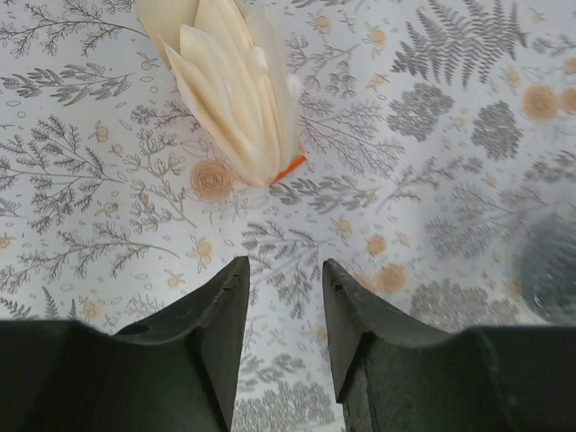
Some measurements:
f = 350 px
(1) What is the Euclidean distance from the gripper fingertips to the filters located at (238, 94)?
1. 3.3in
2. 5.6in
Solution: 2
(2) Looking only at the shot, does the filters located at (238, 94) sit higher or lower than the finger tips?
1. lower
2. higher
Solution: 2
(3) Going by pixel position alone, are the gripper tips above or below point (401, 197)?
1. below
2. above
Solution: 1
